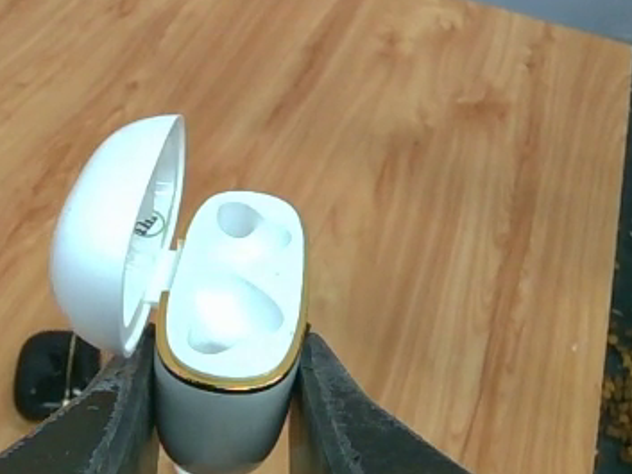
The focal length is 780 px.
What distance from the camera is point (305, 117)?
594mm

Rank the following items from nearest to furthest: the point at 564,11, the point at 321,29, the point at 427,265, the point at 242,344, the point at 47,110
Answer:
the point at 242,344 < the point at 427,265 < the point at 47,110 < the point at 321,29 < the point at 564,11

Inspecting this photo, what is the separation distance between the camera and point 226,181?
53.5 centimetres

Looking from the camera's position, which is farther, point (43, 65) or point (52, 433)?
point (43, 65)

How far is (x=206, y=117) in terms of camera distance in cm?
57.7

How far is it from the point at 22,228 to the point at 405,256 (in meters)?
0.248

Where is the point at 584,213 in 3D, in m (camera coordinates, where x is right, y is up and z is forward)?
(0.188, 0.016, 0.571)

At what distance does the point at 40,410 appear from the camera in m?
0.380

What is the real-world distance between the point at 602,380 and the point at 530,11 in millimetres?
451

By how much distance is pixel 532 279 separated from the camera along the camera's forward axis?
20.45 inches

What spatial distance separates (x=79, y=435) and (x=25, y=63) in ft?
1.832

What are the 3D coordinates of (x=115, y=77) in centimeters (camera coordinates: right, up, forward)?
(-15.6, 12.4, 59.1)

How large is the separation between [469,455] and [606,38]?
0.465m

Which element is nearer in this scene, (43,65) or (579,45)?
(43,65)

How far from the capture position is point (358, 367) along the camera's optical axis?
0.450 metres

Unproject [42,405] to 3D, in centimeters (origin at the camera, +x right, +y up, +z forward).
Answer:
(-14.0, -8.6, 38.0)

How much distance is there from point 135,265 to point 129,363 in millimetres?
16

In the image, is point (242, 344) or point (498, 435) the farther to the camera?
point (498, 435)

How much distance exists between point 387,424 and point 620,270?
1.627 feet

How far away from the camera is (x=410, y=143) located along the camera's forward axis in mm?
593

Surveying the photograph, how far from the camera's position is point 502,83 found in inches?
26.15

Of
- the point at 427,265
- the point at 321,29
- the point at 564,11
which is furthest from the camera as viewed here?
the point at 564,11

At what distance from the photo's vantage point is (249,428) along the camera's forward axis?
11.4 cm
